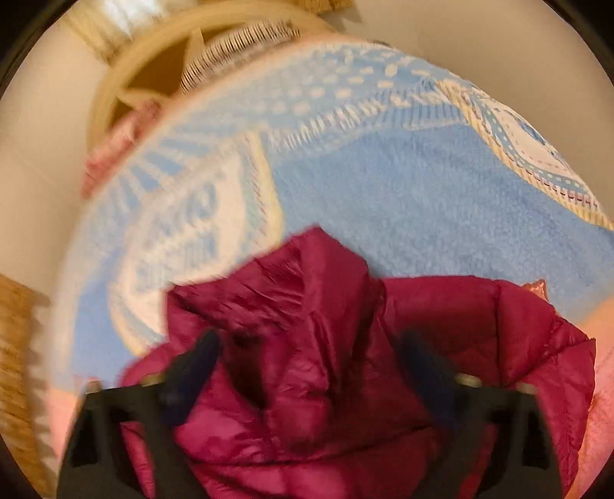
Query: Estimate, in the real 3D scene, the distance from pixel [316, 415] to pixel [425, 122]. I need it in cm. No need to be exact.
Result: Roughly 31 centimetres.
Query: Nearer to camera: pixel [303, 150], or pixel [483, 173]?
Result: Closer: pixel [483, 173]
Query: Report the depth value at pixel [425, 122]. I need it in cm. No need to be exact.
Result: Close to 23 centimetres.
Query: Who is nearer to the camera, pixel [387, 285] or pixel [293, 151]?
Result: Pretty sure it's pixel [387, 285].
